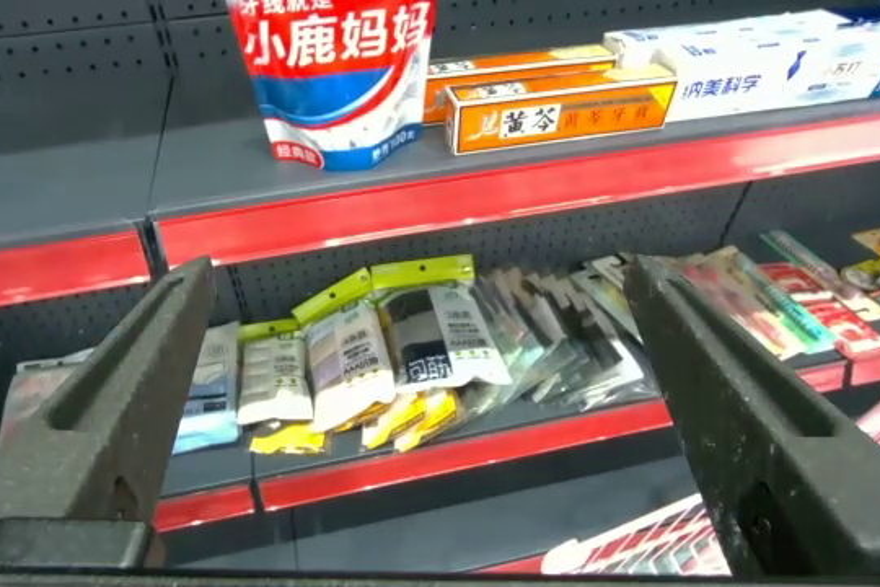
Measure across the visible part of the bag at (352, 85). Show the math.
Actual size: about 12.8 cm
Edge pixels: (253, 85), (424, 85)
Size in the image = 424 - 253 = 171 px
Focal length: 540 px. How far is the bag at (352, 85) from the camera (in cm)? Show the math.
Distance = focal length * actual size / size in the image = 540 * 12.8 / 171 = 40.4 cm
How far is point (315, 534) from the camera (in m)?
0.988
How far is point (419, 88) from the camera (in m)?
0.414
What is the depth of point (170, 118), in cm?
51.9
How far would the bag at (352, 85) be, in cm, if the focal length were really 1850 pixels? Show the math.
Distance = focal length * actual size / size in the image = 1850 * 12.8 / 171 = 138.5 cm
